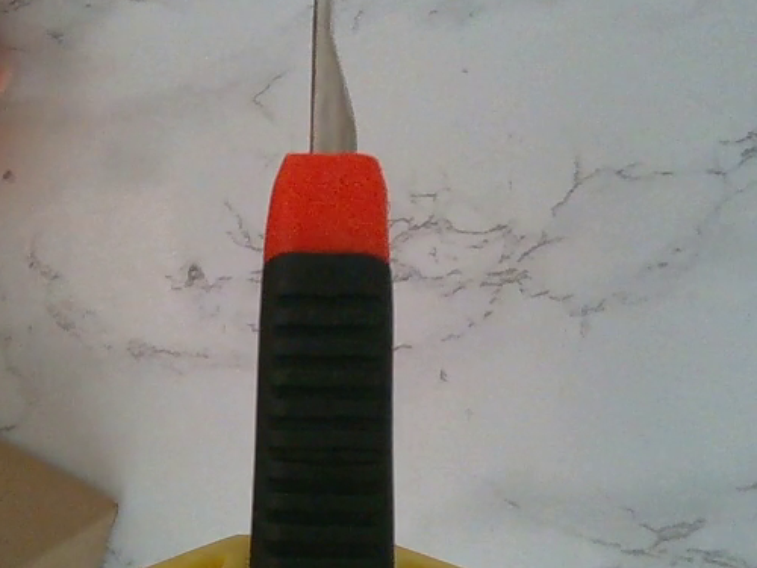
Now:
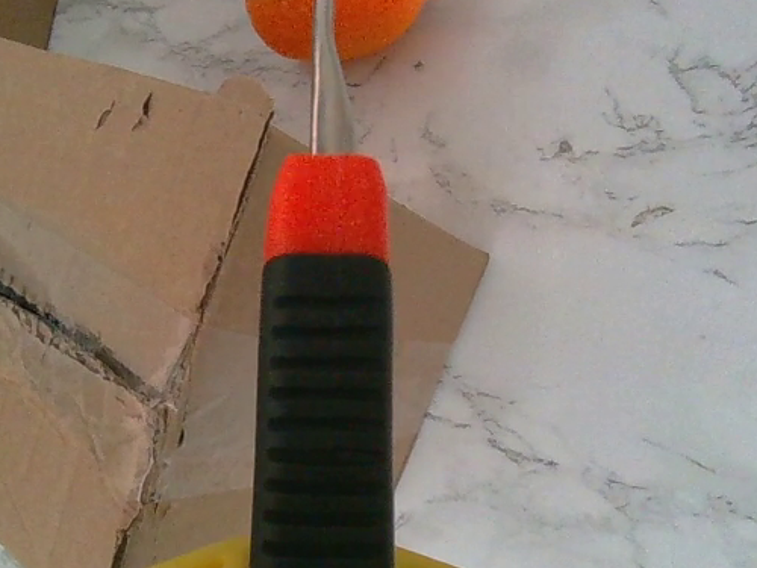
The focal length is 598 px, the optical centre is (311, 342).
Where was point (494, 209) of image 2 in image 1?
[131, 353]
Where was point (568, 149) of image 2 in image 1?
[199, 275]
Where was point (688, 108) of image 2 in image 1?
hidden
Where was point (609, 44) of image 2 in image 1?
[220, 150]
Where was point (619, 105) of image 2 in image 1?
[244, 221]
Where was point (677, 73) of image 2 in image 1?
hidden
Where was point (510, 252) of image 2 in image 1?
[159, 404]
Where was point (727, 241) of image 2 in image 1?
hidden
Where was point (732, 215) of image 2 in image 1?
hidden
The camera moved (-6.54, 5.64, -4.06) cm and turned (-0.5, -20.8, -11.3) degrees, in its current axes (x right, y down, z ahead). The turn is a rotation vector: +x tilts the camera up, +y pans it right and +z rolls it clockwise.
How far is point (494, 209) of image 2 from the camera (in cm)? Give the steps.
Match in image 1: (131, 353)
Lens distortion: small
With the camera's turn undone = (131, 353) rotated by (0.5, 20.8, 11.3) degrees = (354, 334)
Disparity in x = 354 - 494 = -140 px
Pixels from centre = 354 - 311 = 43 px
Depth = (focal length × move right - pixels from centre × move ahead) / disparity = (598 × (-6.54) - 43 × (-4.06)) / (-140) = (-3910.92 - (-174.58)) / (-140) = -3736.34 / (-140) = 26.7 cm
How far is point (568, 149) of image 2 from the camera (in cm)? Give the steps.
Match in image 1: (199, 275)
Lens distortion: small
With the camera's turn undone = (199, 275) rotated by (0.5, 20.8, 11.3) degrees = (433, 270)
Disparity in x = 433 - 568 = -135 px
Pixels from centre = 433 - 311 = 122 px
Depth = (focal length × move right - pixels from centre × move ahead) / disparity = (598 × (-6.54) - 122 × (-4.06)) / (-135) = (-3910.92 - (-495.32)) / (-135) = -3415.6 / (-135) = 25.3 cm
